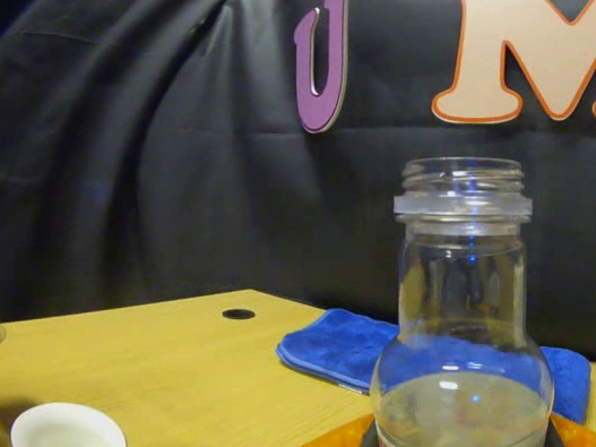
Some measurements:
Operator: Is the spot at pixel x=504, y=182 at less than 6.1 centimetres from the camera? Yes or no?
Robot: No.
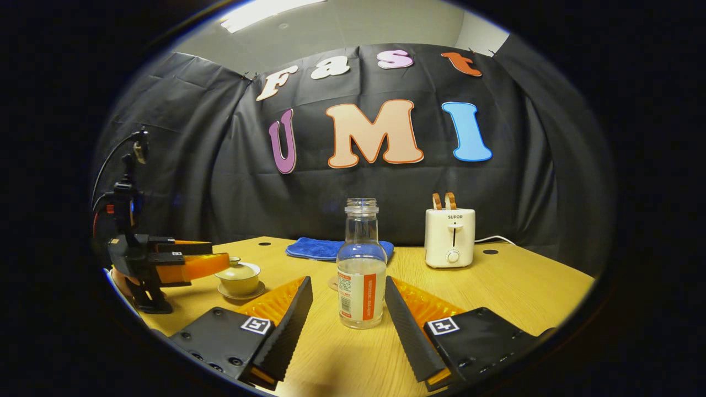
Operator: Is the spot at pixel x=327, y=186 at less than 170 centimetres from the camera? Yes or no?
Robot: Yes.
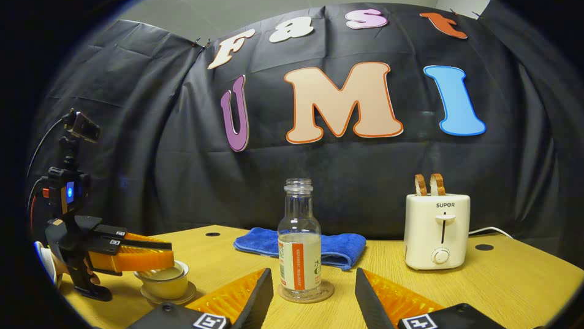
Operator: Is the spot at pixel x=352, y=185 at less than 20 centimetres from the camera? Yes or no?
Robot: No.
